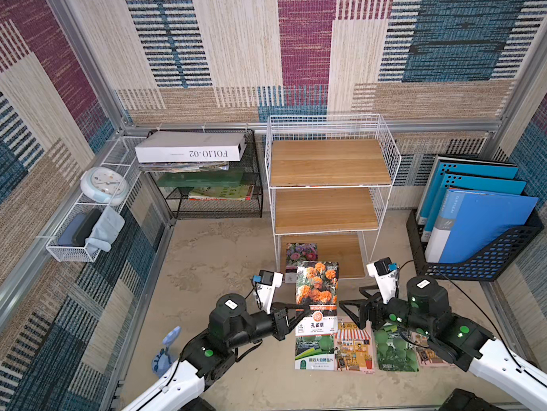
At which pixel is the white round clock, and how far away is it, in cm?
(105, 185), 76.5 cm
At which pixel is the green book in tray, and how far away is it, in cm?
(232, 178), 103.3 cm
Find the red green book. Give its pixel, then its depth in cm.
(235, 192), 102.8 cm
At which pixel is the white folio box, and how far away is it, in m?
(154, 146), 0.841 m
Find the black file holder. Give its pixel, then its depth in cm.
(488, 261), 94.0 cm
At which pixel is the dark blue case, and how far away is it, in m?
(79, 227), 0.662 m
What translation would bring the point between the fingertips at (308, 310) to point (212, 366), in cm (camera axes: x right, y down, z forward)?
-17.8, 6.6, -16.1
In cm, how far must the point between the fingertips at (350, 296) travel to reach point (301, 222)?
26.1
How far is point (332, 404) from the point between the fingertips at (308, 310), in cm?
28.5
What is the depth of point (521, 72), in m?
0.853
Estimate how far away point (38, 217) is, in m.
0.656
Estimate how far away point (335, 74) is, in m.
0.847
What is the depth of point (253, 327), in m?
0.629
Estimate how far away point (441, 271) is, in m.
1.000
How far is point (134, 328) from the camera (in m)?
0.989
